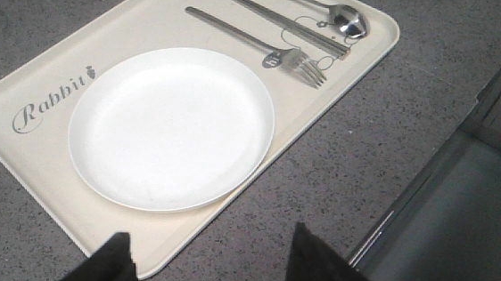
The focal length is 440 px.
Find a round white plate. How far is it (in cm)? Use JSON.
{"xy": [171, 129], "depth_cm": 40.3}
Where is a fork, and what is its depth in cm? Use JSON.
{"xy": [293, 60], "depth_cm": 44.3}
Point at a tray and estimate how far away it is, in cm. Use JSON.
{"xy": [18, 116], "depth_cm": 42.8}
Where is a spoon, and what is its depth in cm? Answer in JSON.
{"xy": [347, 19], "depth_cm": 45.9}
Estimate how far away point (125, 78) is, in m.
0.43
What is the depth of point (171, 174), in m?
0.38
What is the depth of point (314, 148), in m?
0.39
